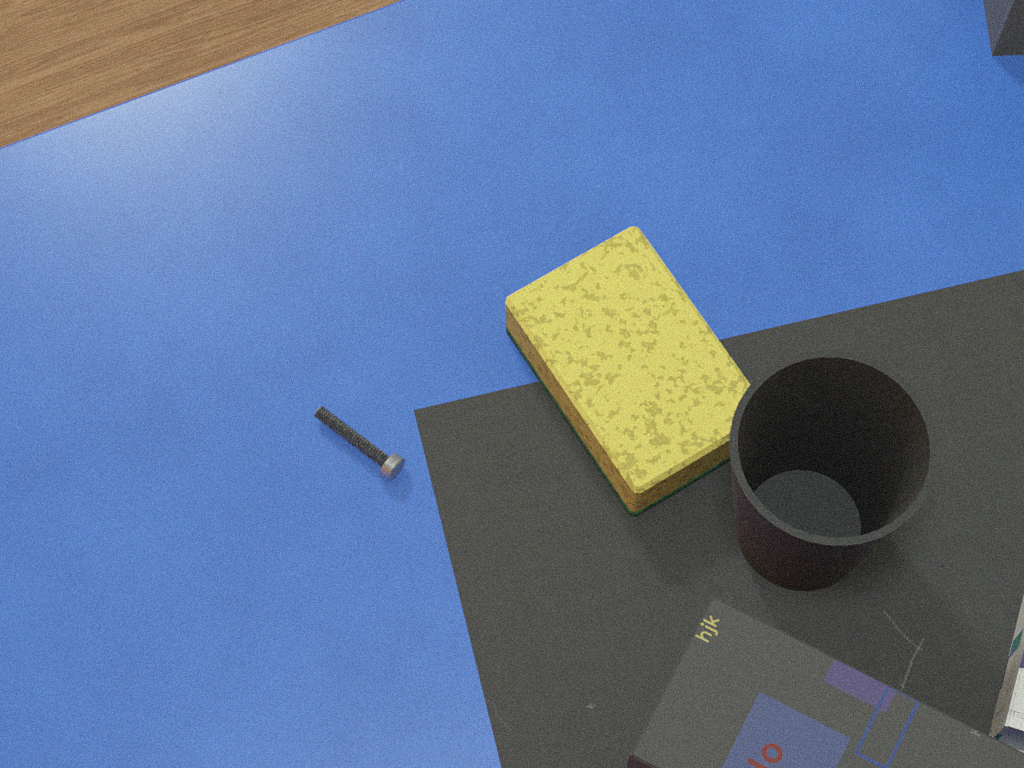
### For this image, determine the depth of the bolt seen at (362, 444). I need it in m.
0.887 m

### what is distance between the point at (177, 329) and the sponge seen at (630, 368)
I need it in m.
0.195 m

### Find the distance between the point at (177, 329) and the camera. I need it in m.
0.915 m

### does the sponge seen at (630, 368) sit further than 2 m away from the lens
Return a boolean.
False

### Along the viewing direction, how far away is the point at (1016, 657) in m?
0.838 m

### the depth at the point at (856, 439) in m?
0.848 m

### which is deeper the point at (763, 652) or the point at (821, 458)
The point at (821, 458)

